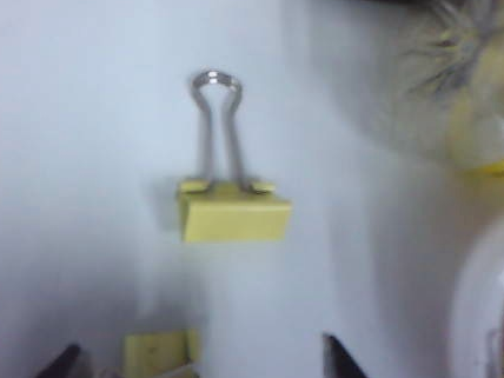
<question>Along the gripper's pointing direction, how far is the fingertip plane from the yellow binder clip located at (240, 210)? I need it in inches.</question>
<answer>1.6</answer>
<question>With depth held fixed, what translation aligns the gripper with the yellow binder clip located at (240, 210)? I need it in inches. Count left and up as positive.</question>
<answer>-0.2, +0.1</answer>
